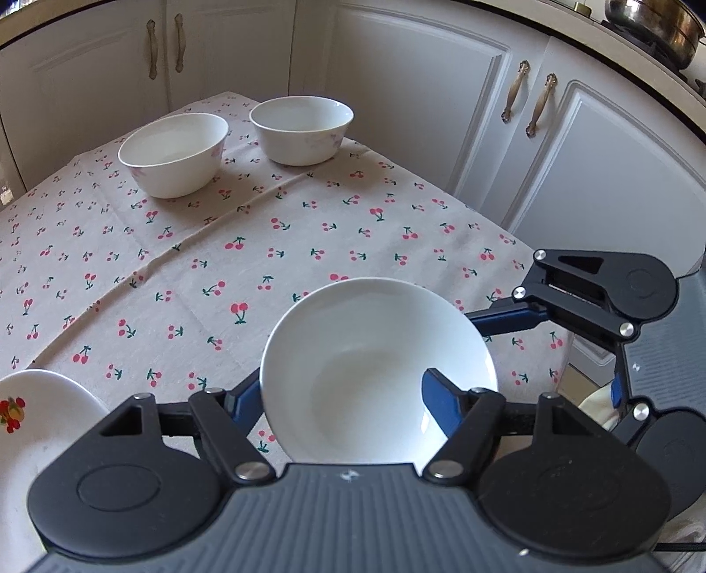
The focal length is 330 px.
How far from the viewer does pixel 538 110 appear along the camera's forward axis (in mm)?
452

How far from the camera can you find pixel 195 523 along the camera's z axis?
0.141 ft

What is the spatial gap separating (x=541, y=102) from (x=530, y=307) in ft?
1.712

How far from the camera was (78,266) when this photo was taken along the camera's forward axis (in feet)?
0.703

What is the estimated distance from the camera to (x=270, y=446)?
165 millimetres

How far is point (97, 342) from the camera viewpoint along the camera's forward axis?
180mm

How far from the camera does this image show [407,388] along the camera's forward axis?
0.536 ft

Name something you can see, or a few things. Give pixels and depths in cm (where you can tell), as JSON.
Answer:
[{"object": "white bowl", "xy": [375, 370], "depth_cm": 16.6}, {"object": "metal pot", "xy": [652, 26]}, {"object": "cherry-print tablecloth", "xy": [264, 246], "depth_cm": 25.2}]

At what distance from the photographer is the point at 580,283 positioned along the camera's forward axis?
137 millimetres

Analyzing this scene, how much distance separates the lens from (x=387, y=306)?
0.546ft

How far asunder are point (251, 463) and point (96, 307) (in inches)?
8.44

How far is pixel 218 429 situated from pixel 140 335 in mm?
160

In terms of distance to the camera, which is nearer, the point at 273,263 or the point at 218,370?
the point at 218,370

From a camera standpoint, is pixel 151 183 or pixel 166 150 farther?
pixel 166 150

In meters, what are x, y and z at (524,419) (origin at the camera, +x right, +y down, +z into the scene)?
(0.052, 0.036, 0.082)

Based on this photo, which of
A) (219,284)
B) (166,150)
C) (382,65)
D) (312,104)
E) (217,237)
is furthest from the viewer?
(382,65)

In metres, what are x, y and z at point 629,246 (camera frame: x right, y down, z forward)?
(0.555, -0.100, 0.474)

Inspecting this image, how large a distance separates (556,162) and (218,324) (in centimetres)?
63.5
